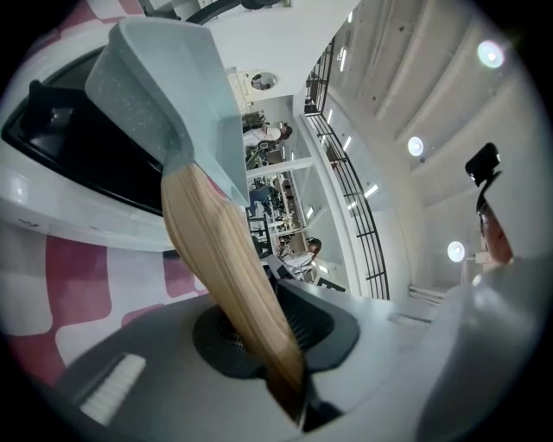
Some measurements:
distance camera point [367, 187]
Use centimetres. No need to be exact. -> It's roughly 541 cm from the lens.
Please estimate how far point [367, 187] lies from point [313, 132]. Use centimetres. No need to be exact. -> Estimated: 374 cm.
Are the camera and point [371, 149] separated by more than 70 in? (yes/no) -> yes
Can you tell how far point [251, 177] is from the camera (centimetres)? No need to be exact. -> About 396 cm from the camera.
